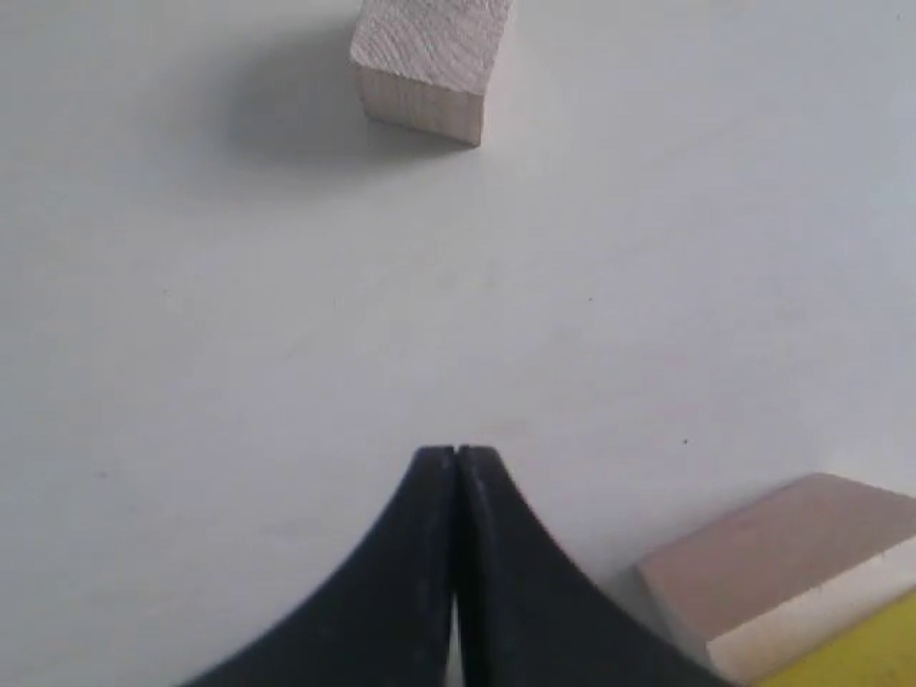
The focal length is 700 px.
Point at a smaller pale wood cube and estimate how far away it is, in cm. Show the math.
Pixel: (421, 53)
Opposite edges: (353, 43), (490, 72)
Apparent span = sqrt((490 - 353)^2 + (72 - 43)^2) = 140 px
True span: about 4.7 cm
Distance from the camera = focal length * true span / apparent span = 700 * 4.7 / 140 = 23.5 cm
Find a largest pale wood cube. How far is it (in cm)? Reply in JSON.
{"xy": [759, 587], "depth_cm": 20.8}
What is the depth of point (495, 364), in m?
0.278
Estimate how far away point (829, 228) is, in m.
0.283
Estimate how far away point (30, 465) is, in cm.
27.5
